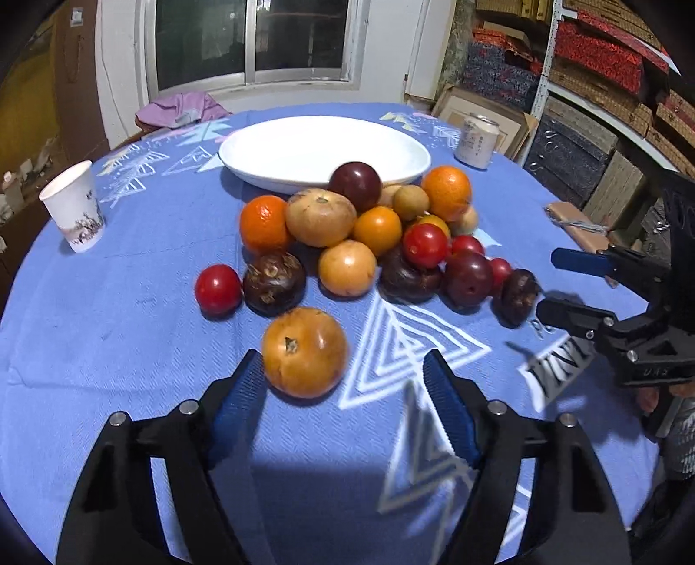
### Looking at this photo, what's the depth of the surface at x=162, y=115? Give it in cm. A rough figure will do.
72 centimeters

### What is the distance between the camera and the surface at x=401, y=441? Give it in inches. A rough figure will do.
5 inches

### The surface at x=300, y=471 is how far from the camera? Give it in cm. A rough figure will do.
11 centimeters

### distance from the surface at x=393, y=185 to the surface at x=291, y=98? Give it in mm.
1312 millimeters

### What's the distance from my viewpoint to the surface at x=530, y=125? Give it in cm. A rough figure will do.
83 centimeters

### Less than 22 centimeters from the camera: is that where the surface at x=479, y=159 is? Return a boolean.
false

